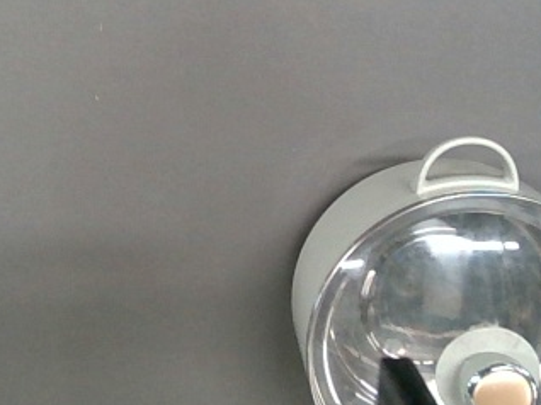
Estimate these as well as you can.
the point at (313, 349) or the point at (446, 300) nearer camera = point at (313, 349)
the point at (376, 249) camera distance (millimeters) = 496
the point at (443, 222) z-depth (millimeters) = 561
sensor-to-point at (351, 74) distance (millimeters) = 574
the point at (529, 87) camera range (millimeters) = 582
